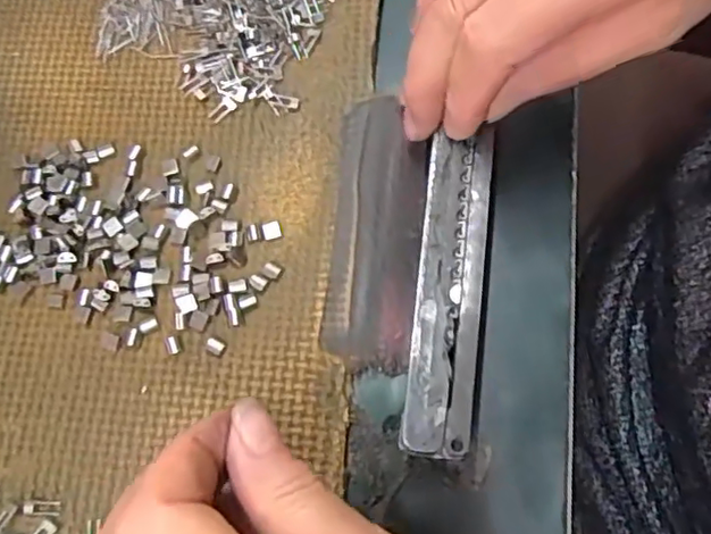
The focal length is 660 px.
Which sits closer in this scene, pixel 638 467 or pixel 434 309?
pixel 434 309

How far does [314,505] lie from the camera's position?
0.17 meters

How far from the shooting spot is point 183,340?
0.24m

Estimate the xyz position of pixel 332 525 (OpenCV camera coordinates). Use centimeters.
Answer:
(-0.6, 6.5, 16.6)

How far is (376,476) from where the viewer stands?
0.770 ft

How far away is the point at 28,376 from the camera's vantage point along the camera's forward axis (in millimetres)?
249

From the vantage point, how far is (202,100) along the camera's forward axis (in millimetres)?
275

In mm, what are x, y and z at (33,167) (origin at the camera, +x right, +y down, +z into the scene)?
(-131, -41, 270)

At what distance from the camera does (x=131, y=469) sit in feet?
0.77

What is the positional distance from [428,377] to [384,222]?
0.216 feet

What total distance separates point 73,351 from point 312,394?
9.3cm

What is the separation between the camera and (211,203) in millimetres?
259

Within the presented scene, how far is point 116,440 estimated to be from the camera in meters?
0.24

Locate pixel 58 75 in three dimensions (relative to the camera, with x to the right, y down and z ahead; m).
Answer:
(-0.128, -0.083, 0.286)

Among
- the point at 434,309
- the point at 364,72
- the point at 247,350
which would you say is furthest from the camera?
the point at 364,72

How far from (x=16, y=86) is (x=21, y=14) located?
37 millimetres

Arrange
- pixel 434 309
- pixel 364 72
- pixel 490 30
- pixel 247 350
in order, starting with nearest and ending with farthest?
pixel 490 30 → pixel 434 309 → pixel 247 350 → pixel 364 72

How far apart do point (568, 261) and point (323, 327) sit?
0.10 meters

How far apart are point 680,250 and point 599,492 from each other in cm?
13.3

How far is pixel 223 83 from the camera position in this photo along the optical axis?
27.2cm

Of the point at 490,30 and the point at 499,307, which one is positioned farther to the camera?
the point at 499,307

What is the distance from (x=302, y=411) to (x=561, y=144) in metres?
0.15

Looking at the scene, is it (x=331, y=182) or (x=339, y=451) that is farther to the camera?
(x=331, y=182)
